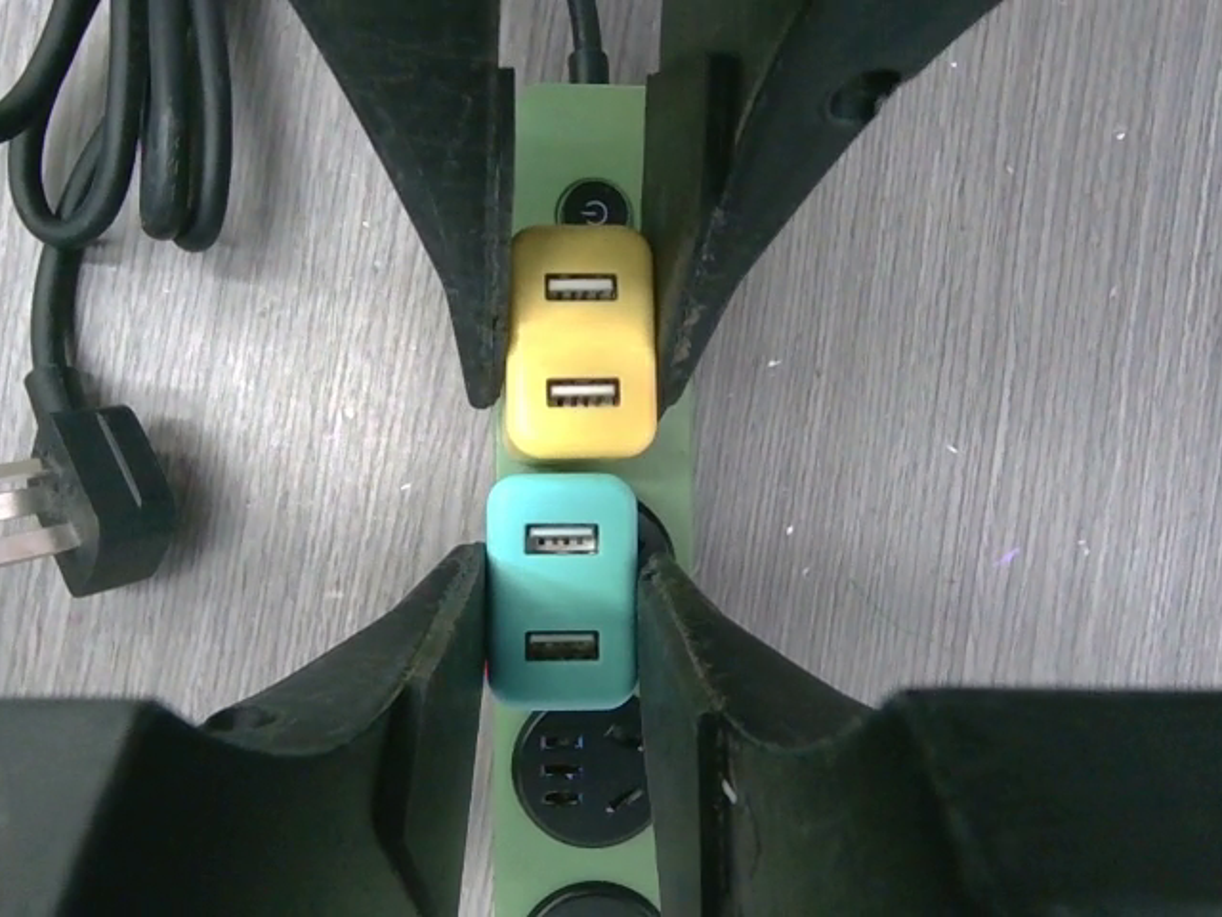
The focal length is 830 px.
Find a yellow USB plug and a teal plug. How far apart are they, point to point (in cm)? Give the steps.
Yellow USB plug: at (581, 362), depth: about 13.9 cm
Teal plug: at (564, 516), depth: about 13.9 cm
Offset in the image plane: about 2.6 cm
Depth offset = 13.9 - 13.9 = 0.0 cm
Total distance = sqrt(offset in the image plane^2 + depth offset^2) = sqrt(2.6^2 + 0.0^2) = 2.6 cm
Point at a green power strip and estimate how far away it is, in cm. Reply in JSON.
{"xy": [581, 123], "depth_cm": 18.3}
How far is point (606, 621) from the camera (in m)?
0.138
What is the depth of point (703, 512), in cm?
21.8
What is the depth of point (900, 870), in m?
0.030
